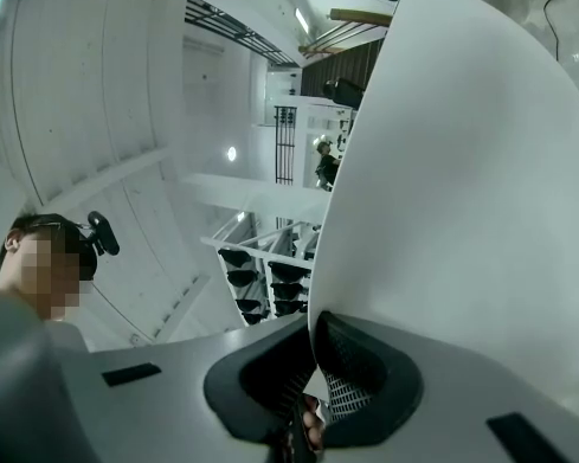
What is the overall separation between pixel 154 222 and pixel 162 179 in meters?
0.440

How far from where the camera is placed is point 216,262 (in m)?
2.752

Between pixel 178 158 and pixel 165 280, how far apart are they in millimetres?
1401

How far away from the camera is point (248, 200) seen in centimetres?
159.6

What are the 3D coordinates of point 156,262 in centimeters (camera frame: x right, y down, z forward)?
(-150.4, 34.7, 183.5)

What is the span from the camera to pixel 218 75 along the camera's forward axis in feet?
14.942

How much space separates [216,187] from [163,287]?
140.5cm

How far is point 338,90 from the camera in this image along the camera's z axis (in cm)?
177.5

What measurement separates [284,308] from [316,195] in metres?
1.008

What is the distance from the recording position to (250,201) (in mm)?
1590

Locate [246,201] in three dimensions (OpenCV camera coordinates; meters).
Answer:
(-0.387, -0.264, 1.607)

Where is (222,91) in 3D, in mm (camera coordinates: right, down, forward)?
(-2386, -4550, 4954)

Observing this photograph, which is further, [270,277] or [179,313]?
[179,313]

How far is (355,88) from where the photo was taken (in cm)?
177.3

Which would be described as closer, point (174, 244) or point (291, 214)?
point (291, 214)

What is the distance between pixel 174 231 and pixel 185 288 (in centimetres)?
85.0

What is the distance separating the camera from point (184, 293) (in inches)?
90.36

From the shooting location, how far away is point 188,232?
7.063 feet

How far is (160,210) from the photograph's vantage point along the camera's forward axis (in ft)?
5.639

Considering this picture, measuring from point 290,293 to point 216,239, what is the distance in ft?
2.343
